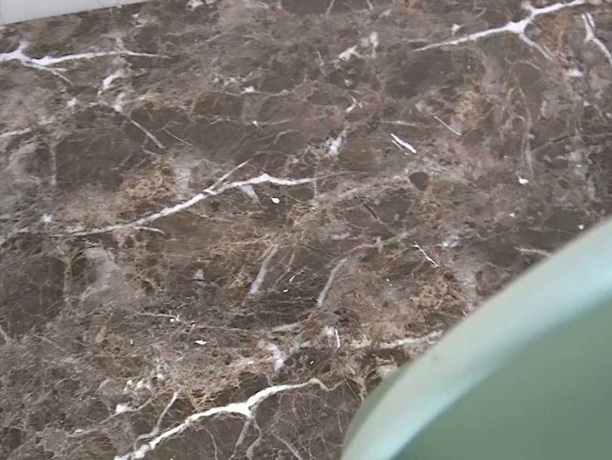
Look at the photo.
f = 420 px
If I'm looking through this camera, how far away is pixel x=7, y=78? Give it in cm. Maybe 42.2 centimetres.
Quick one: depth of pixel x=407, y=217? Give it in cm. It's roughly 33.9 centimetres from the lens.
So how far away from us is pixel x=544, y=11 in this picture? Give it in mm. Maybe 401 millimetres.
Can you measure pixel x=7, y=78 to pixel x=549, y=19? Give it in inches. Best guess: 19.9 inches.
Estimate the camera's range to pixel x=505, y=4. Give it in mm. The camera is 407 millimetres from pixel x=505, y=4.
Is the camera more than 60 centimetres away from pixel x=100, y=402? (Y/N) N
